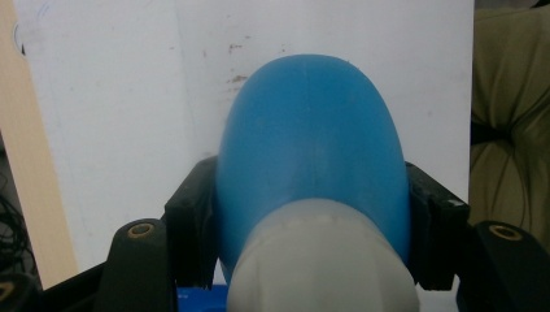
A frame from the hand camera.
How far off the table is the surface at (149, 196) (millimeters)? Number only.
0
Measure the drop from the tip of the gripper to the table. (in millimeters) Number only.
206
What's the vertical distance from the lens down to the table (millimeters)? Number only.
317
